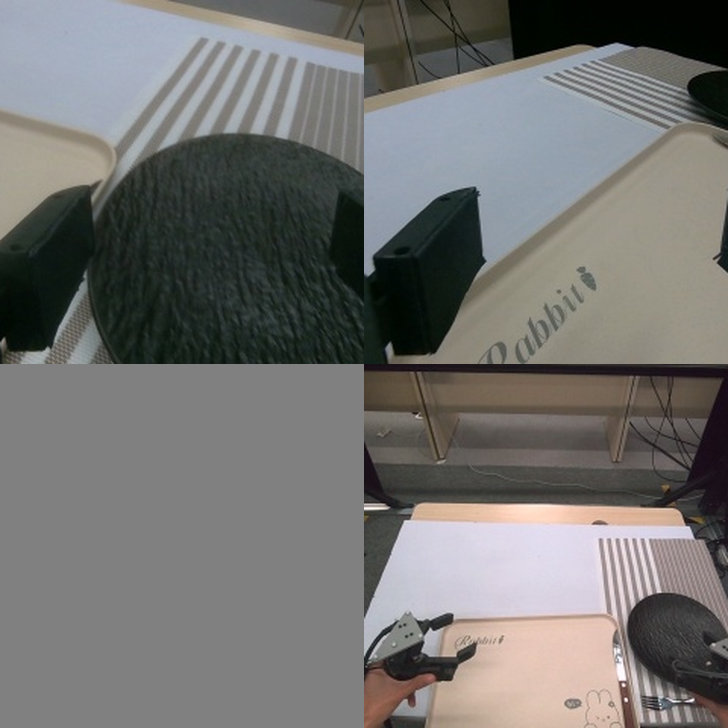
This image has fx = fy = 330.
Input: Distance from the tray located at <678, 220> to the white board located at <443, 152>? Roughly is fine. Write numbers in words.
Output: Twenty-three centimetres
Input: Say the depth of the tray located at <678, 220>. Roughly is fine. Write numbers in words.
Output: Twenty-six centimetres
Input: What is the depth value of the white board located at <443, 152>? Roughly is fine. Write numbers in words.
Output: Thirty-four centimetres
Input: Please report the distance between the lens and pixel <408, 21>. Roughly is fine. Write numbers in words.
Output: One hundred fifty-one centimetres
Input: Which would the camera see as farther away: pixel <527, 296> or pixel <431, 290>?
Output: Pixel <527, 296>
Input: Which of pixel <560, 249> and pixel <435, 213> is at the greater distance from the camera?
Output: Pixel <560, 249>
Input: Compared with pixel <500, 116>, is pixel <584, 68> farther from the camera?
Output: Yes
